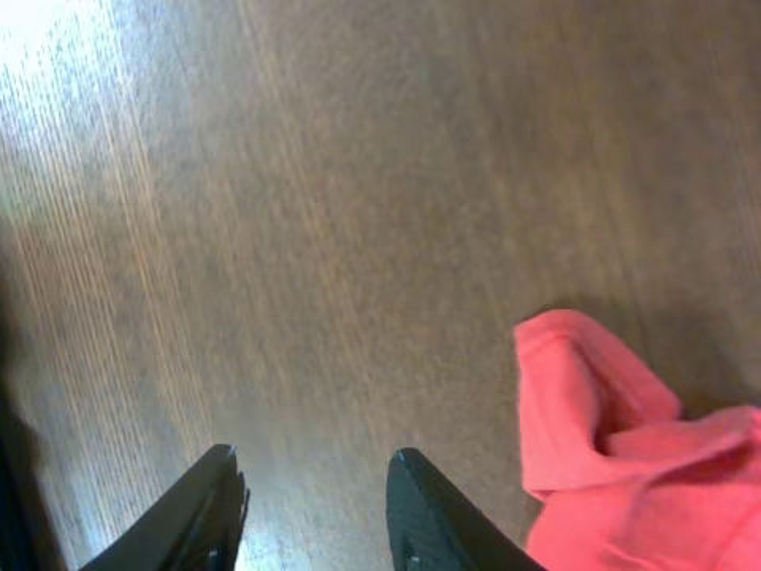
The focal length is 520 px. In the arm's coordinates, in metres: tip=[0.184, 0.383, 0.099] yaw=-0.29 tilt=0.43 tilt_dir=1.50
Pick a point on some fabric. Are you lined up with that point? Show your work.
Fabric: pixel (671, 492)
Going straight down, the gripper lands at: (340, 371)
Error right in the picture: about 0.112 m
Error up in the picture: about -0.034 m
Picture right, in the arm's axes = (cos(yaw), sin(yaw)) = (cos(-0.29), sin(-0.29)) = (0.958, -0.286)
Picture up, in the arm's axes = (-sin(yaw), cos(yaw)) = (0.286, 0.958)
Move = error right * picture right + error up * picture up = 0.112 * (0.958, -0.286) + (-0.034) * (0.286, 0.958) = (0.098, -0.065) m
Goal = tip + move = (0.184, 0.383) + (0.098, -0.065) = (0.282, 0.318) m
Length of the move = sqrt(0.098^2 + (-0.065)^2) = 0.118 m
Lined up (within 0.02 m)? 0.118 >= 0.02, so no
